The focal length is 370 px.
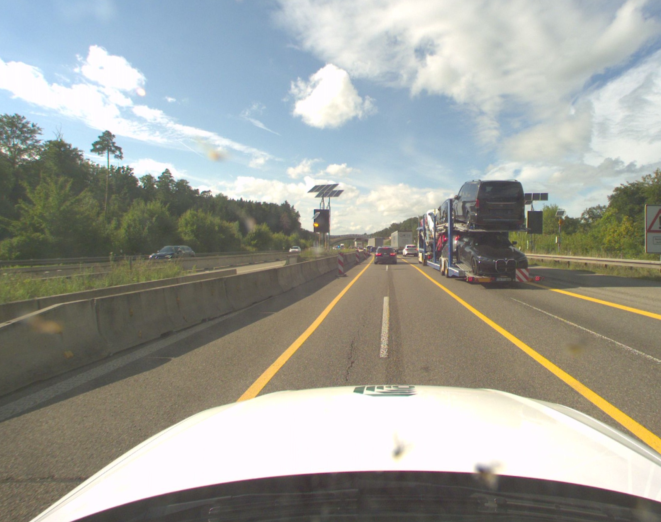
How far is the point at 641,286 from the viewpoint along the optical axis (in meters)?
11.5

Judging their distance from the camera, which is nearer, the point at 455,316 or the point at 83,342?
the point at 83,342

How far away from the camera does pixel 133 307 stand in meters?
6.57

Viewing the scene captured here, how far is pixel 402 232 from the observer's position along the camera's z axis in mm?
62632

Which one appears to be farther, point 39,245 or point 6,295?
point 39,245

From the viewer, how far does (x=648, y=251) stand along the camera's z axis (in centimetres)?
1371

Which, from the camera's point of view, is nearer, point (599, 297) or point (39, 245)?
point (599, 297)

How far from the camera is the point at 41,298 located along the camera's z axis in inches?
240

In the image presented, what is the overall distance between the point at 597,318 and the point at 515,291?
446cm

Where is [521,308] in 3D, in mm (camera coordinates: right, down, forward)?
(4563, 1120, 8419)

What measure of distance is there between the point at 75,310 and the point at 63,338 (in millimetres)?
391

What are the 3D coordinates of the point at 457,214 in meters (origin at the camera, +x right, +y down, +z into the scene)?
(5.73, -2.06, 16.02)

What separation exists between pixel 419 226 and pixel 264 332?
79.0 feet

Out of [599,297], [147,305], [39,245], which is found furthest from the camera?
[39,245]

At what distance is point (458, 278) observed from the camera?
16.1 meters

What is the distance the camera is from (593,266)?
18.4 metres

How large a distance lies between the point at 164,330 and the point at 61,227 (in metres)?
34.5

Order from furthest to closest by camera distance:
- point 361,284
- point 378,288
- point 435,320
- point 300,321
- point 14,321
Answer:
1. point 361,284
2. point 378,288
3. point 300,321
4. point 435,320
5. point 14,321

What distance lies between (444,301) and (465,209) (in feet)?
22.6

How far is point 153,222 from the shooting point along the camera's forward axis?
4602 centimetres

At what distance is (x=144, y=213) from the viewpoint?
47256 millimetres

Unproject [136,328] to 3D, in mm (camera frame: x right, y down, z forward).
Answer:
(-3014, 1040, 6500)

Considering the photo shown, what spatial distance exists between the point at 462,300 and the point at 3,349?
8.95m
